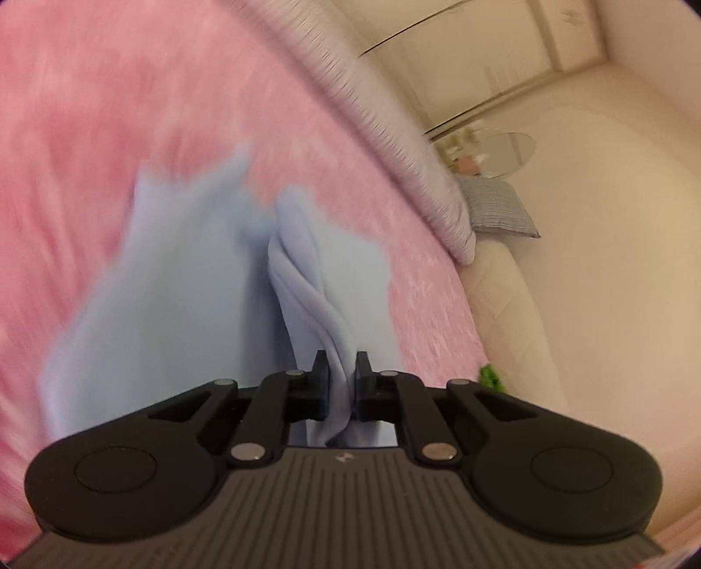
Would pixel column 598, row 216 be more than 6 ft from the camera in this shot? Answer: no
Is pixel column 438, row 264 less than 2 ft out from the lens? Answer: no
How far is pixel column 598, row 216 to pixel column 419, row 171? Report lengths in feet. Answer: 3.5
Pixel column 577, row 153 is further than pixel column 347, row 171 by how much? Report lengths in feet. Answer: 2.7
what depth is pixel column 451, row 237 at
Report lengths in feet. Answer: 3.9
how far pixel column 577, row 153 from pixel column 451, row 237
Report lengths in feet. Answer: 3.8
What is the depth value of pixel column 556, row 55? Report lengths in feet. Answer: 5.2
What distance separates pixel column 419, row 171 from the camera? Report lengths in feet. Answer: 3.2
